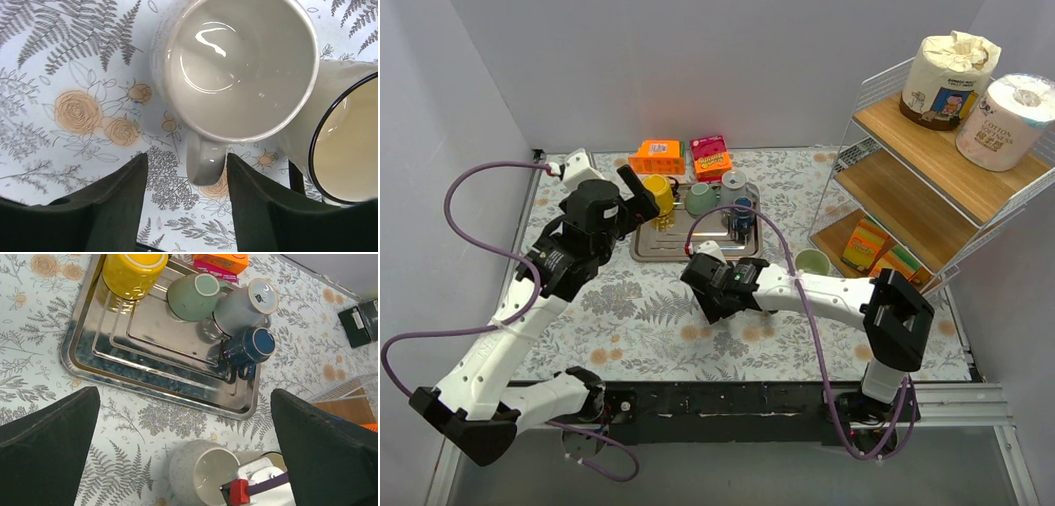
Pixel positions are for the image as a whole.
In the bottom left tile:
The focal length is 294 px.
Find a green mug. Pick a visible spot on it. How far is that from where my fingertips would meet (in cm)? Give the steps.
Where the fingertips would meet: at (184, 394), depth ≈ 14.9 cm
Green mug: at (192, 296), depth ≈ 48.7 cm
Forward = object depth − fingertip depth = 48.7 − 14.9 = 33.8 cm
Right of the fingertips ≈ 1.2 cm
Down from the fingertips ≈ -12.2 cm
Straight-line distance = √(forward² + right² + down²) = √(33.8² + 1.2² + (-12.2)²) = 36.0 cm
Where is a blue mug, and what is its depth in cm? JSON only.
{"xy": [249, 345], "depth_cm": 48.8}
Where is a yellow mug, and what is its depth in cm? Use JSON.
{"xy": [133, 259], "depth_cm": 41.4}
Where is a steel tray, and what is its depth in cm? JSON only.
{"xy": [88, 356], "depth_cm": 43.9}
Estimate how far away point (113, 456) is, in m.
0.424
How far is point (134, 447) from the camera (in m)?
0.441
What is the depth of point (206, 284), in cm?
49.1
